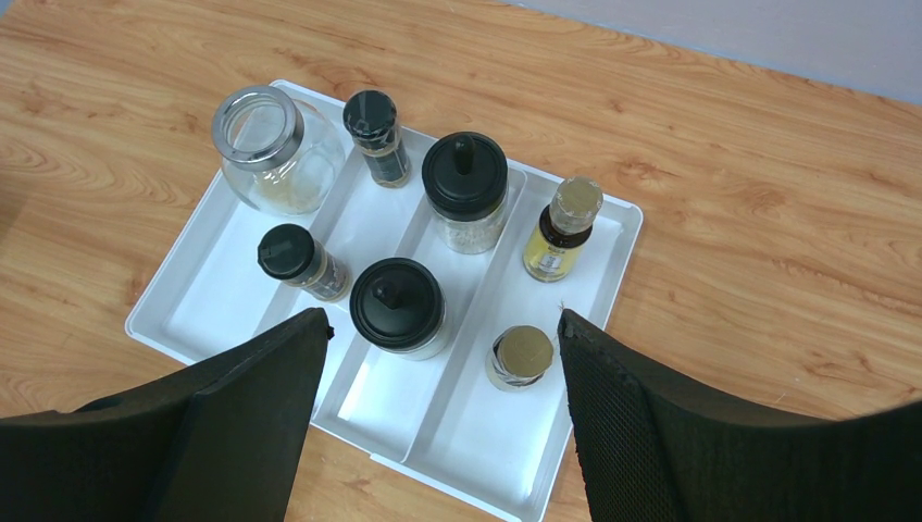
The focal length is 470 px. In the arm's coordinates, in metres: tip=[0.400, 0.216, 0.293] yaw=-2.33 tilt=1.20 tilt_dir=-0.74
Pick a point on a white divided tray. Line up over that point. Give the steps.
White divided tray: pixel (472, 437)
Where the gripper would land: (467, 381)
Offset right in the picture ≈ 0.004 m
Offset up in the picture ≈ -0.046 m
Picture right, in the arm's axes = (cos(yaw), sin(yaw)) = (cos(-2.33), sin(-2.33)) = (-0.688, -0.725)
Picture up, in the arm's axes = (-sin(yaw), cos(yaw)) = (0.725, -0.688)
Move = offset right · picture right + offset up · picture up = 0.004 · (-0.688, -0.725) + (-0.046) · (0.725, -0.688) = (-0.036, 0.029) m
Goal = tip + move = (0.400, 0.216) + (-0.036, 0.029) = (0.364, 0.245) m
Distance to move = √((-0.036)² + 0.029²) = 0.046 m
Lined up before moving (within 0.02 m)? 0.046 ≥ 0.02, so no
